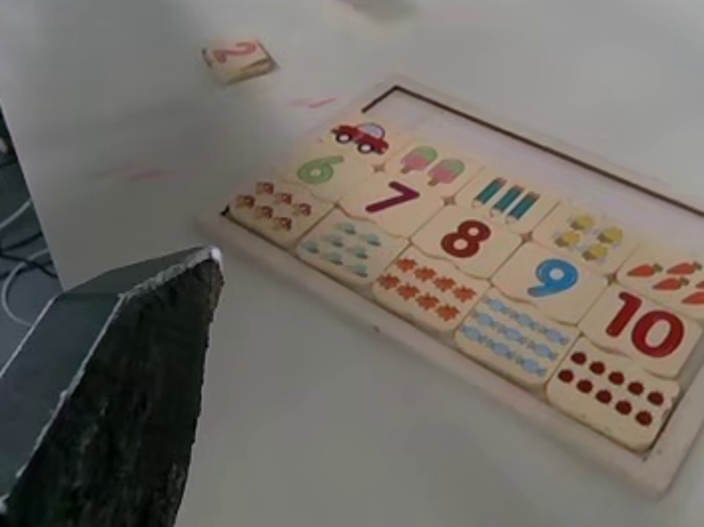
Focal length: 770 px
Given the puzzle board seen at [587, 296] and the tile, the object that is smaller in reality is the tile.
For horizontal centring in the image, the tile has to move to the left.
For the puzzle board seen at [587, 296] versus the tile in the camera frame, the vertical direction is up.
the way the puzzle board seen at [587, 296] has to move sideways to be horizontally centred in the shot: left.
